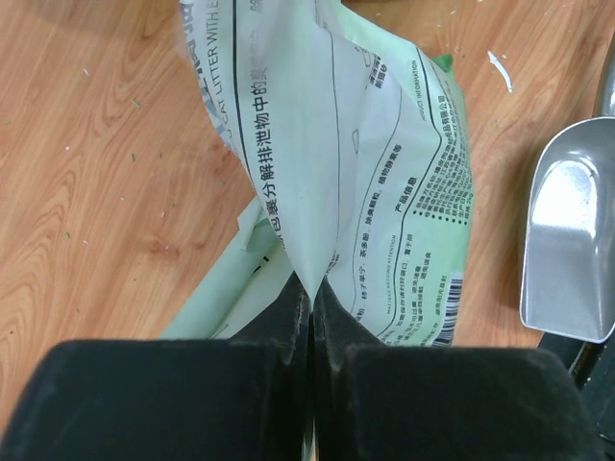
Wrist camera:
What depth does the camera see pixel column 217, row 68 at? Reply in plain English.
In this image, the depth of pixel column 217, row 68 is roughly 10.9 centimeters.
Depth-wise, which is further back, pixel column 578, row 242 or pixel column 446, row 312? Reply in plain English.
Of pixel column 578, row 242 and pixel column 446, row 312, the one farther from the camera is pixel column 578, row 242.
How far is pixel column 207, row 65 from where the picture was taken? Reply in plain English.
Pixel column 207, row 65 is at a depth of 11.0 centimeters.
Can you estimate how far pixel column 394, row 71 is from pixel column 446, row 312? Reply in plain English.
The 3D distance between pixel column 446, row 312 and pixel column 394, row 71 comes to 11.7 centimeters.
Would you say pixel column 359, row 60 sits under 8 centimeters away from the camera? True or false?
False.
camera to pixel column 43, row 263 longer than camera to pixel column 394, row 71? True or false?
True.
